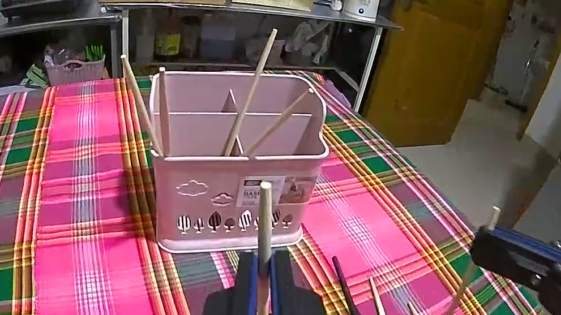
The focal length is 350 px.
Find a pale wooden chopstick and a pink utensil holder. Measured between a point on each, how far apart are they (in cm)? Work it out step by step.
Pale wooden chopstick: pixel (381, 312), depth ≈ 29.0 cm
Pink utensil holder: pixel (208, 194), depth ≈ 28.4 cm
Gap across the image ≈ 19.0 cm
Depth gap = 29.0 - 28.4 = 0.6 cm
Distance = √(gap across the image² + depth gap²) = √(19.0² + 0.6²) = 19.0 cm
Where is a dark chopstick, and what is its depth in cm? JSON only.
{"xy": [350, 302], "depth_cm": 29.5}
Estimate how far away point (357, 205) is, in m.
0.404
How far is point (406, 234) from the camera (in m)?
0.377
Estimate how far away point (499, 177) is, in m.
1.874
